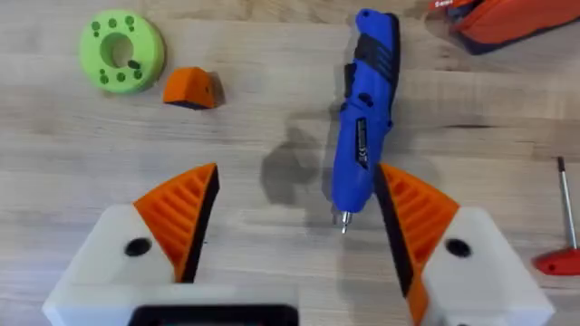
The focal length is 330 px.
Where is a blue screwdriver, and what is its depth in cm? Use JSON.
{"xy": [372, 73], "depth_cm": 32.3}
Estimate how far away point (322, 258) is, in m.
0.38
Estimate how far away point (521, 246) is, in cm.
36.5
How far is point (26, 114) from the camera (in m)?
0.39
